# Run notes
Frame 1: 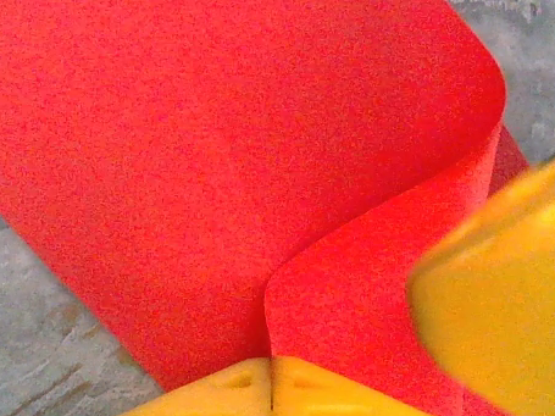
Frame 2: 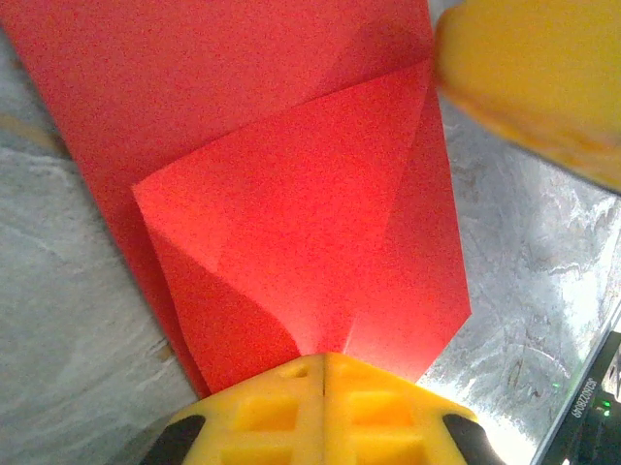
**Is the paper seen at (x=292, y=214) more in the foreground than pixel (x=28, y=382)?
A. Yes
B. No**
B

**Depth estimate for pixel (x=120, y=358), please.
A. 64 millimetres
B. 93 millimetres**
A

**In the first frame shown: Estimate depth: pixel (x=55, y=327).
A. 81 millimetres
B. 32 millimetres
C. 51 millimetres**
A

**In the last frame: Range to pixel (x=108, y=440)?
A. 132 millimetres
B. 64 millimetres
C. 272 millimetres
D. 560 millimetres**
B

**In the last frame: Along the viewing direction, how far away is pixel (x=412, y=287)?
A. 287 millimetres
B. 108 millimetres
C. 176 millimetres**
B

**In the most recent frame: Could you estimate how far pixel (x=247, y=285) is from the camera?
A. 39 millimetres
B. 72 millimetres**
B

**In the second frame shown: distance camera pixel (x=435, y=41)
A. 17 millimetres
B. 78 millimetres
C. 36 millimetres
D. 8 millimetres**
B

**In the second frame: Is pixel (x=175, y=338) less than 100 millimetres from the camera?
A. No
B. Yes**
B

